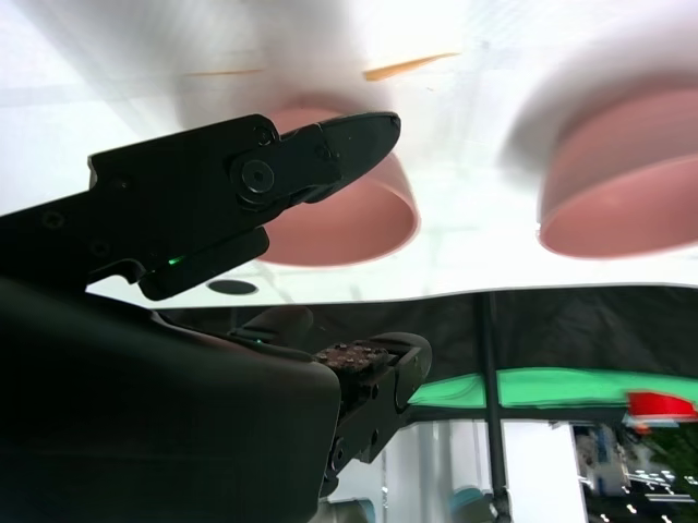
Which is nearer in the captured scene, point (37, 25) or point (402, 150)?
point (37, 25)

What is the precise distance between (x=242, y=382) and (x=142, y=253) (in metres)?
0.029

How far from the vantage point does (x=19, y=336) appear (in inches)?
2.00

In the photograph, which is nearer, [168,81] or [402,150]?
[168,81]

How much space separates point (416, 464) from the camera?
1656mm

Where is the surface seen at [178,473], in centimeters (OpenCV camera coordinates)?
(-2.5, 3.0, 6.2)

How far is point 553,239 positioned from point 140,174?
0.813 feet

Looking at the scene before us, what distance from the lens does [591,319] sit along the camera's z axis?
75.5 cm

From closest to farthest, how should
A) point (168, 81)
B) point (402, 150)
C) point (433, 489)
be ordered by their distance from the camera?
point (168, 81), point (402, 150), point (433, 489)

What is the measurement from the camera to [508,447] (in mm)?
1824

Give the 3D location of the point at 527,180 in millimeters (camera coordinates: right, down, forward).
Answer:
(128, -62, 313)

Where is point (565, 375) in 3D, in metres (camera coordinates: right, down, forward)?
(0.376, 0.195, 0.752)

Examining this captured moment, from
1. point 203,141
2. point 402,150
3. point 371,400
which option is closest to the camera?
point 203,141

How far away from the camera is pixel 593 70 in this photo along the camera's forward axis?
216mm

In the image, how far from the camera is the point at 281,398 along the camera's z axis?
75mm

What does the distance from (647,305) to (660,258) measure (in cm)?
33.9

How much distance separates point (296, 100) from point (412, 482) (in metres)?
1.710

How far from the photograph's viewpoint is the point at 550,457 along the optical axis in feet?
5.813

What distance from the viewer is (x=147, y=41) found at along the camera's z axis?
0.196 metres

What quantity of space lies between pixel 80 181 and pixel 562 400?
0.900 metres

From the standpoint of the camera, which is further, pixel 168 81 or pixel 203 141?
pixel 168 81

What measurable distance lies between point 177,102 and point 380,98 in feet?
0.363

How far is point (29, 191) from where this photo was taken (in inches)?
12.35
